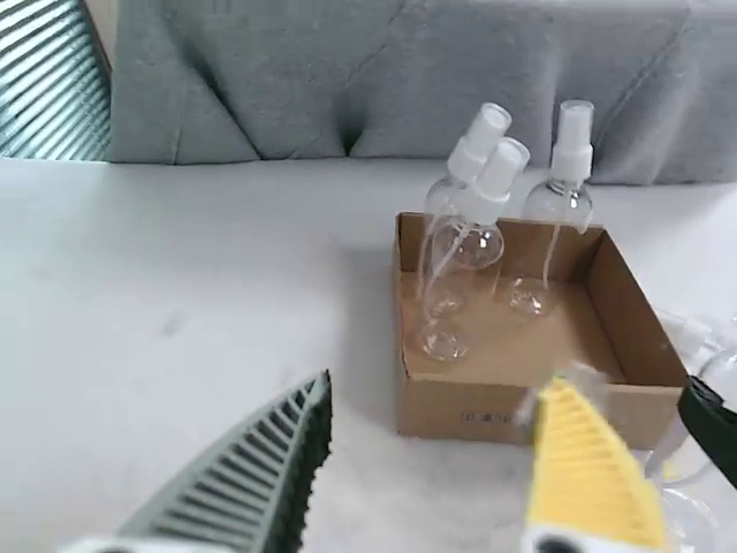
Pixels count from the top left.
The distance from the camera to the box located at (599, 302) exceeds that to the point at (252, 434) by 325 mm.
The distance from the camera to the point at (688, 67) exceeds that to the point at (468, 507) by 195 mm.
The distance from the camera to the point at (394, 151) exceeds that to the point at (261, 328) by 169 mm.
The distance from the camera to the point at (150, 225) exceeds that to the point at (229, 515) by 426 mm.
